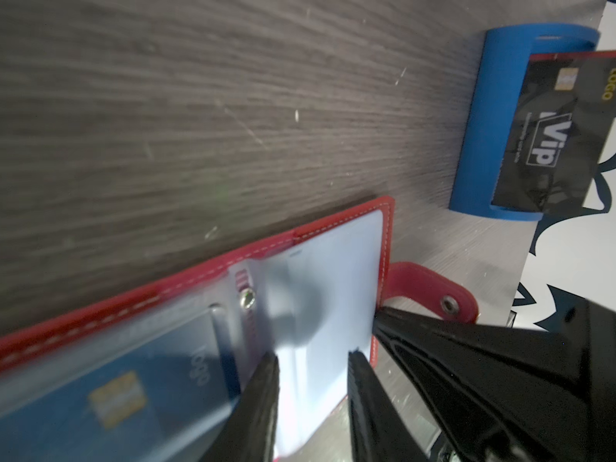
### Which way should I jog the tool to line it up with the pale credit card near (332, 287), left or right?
right

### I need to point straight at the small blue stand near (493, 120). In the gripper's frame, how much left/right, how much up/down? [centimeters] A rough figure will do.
right 11 cm and up 7 cm

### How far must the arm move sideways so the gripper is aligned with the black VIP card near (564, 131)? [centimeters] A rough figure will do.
right 15 cm

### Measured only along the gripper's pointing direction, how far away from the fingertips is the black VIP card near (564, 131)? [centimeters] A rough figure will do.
9 cm

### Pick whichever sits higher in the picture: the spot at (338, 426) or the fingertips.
the fingertips

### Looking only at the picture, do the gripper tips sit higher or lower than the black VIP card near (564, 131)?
lower

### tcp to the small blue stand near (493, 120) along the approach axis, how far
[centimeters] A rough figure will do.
10 cm

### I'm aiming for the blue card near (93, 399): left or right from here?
left

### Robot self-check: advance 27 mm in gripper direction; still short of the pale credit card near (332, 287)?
no

